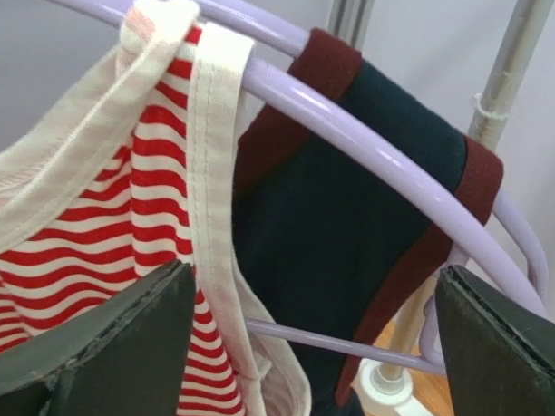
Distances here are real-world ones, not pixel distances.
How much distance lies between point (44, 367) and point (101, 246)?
102 millimetres

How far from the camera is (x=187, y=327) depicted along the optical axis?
0.477 feet

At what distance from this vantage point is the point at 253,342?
0.219 metres

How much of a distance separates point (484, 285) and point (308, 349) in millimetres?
128

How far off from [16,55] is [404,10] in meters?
0.358

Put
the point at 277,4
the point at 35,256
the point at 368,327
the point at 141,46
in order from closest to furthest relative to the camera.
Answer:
the point at 141,46 → the point at 35,256 → the point at 368,327 → the point at 277,4

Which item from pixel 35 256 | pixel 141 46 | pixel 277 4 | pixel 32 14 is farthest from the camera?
pixel 277 4

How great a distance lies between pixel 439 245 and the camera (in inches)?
7.50

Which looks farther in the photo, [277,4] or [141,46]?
[277,4]

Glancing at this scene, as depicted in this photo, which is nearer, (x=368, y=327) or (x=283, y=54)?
(x=283, y=54)

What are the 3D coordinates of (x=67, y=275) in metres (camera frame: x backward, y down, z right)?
(-0.191, 0.022, -0.067)

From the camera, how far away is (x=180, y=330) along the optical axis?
0.138m

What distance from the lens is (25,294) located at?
19.7 cm

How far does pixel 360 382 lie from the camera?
1.991ft

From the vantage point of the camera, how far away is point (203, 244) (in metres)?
0.171

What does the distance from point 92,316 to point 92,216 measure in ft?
0.241

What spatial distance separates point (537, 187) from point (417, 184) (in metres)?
0.405

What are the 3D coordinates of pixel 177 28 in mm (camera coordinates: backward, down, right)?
(-143, -43, -24)

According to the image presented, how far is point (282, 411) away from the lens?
23.7 centimetres

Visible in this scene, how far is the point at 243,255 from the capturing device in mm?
207

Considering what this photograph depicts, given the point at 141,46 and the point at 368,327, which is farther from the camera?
the point at 368,327

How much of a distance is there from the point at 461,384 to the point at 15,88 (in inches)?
19.18

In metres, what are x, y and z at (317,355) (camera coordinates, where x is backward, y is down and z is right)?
(-0.246, 0.062, 0.017)
